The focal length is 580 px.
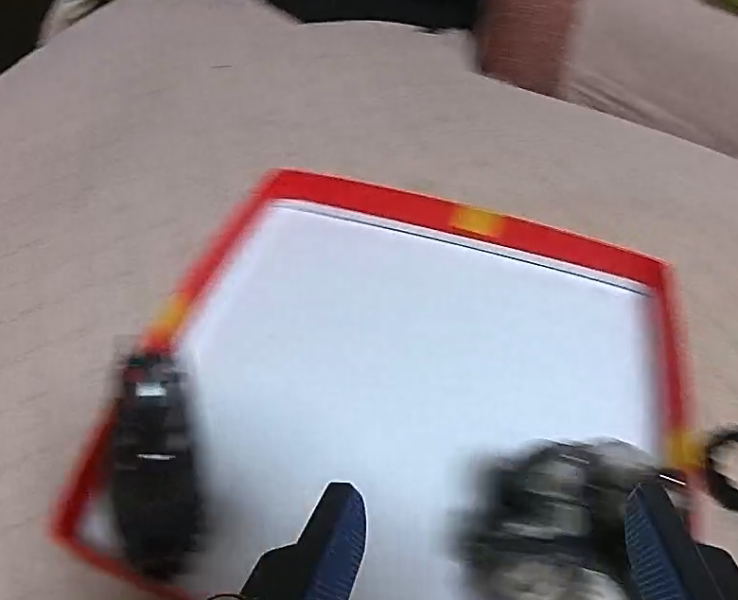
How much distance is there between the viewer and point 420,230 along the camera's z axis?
0.37m

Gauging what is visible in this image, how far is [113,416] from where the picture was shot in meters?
0.22

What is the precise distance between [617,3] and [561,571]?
55.6cm

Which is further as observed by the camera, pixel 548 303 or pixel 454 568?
pixel 548 303

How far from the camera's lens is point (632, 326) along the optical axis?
12.76 inches

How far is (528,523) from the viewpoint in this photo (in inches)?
7.77

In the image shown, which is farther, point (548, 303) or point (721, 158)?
point (721, 158)

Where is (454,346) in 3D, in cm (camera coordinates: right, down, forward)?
(4.5, 2.5, 30.6)

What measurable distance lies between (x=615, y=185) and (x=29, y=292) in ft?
1.46

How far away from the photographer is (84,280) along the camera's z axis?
33.7cm

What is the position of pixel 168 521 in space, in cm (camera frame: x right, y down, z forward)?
(-7.8, 7.9, 19.8)

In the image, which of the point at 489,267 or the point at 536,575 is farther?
the point at 489,267

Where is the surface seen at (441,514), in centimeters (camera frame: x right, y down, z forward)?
(2.9, 9.2, 23.8)

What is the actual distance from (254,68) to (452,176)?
0.24 metres

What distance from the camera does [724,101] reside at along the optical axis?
0.51m

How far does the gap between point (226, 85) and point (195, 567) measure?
16.95 inches

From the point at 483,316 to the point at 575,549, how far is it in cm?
15.5

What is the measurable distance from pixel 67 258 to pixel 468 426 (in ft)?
0.91

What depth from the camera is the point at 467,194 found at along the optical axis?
416mm

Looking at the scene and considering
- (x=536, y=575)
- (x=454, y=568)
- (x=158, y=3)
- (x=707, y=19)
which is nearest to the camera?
(x=536, y=575)

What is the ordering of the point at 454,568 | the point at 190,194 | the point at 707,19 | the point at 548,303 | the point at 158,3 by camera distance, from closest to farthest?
the point at 454,568
the point at 548,303
the point at 190,194
the point at 707,19
the point at 158,3

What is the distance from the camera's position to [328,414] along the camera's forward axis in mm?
271

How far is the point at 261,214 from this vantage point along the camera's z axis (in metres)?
0.37
